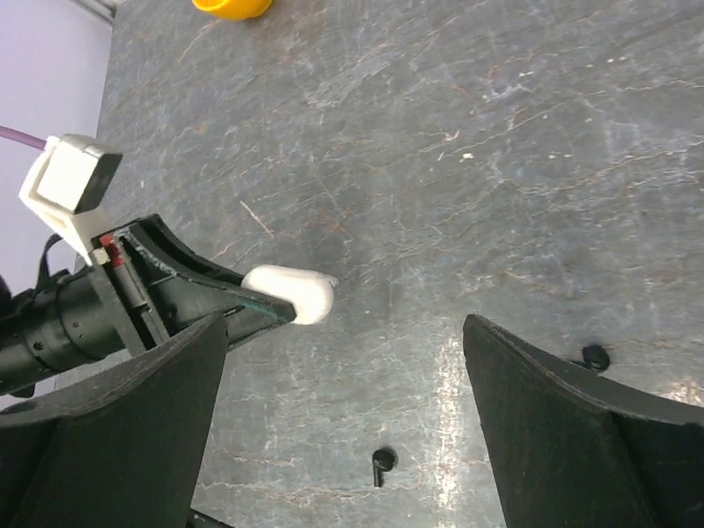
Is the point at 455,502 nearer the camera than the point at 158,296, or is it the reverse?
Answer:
The point at 158,296 is the nearer one.
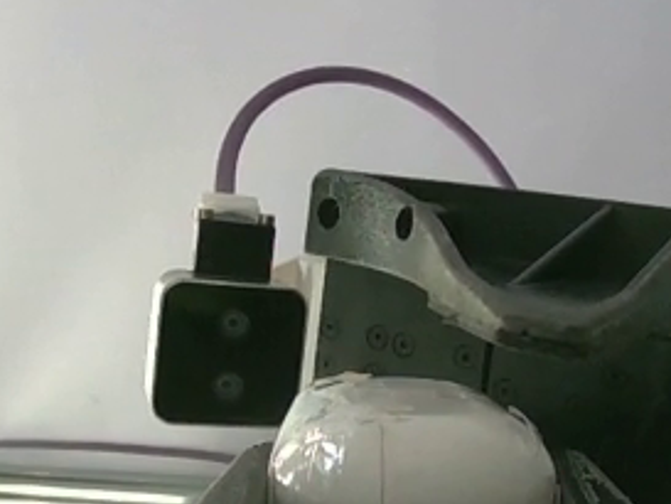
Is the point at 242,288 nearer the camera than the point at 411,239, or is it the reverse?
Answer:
The point at 411,239 is the nearer one.
